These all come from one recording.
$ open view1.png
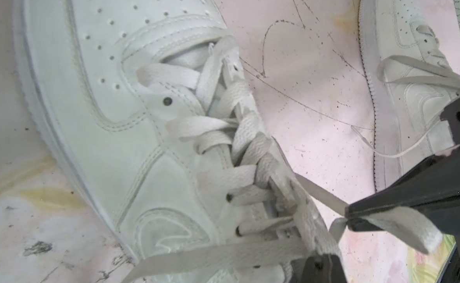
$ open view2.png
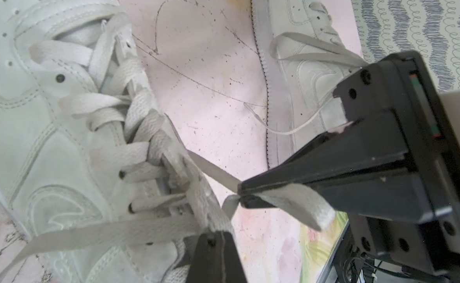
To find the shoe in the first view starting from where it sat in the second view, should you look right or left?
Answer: right
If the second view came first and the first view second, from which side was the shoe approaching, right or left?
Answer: left
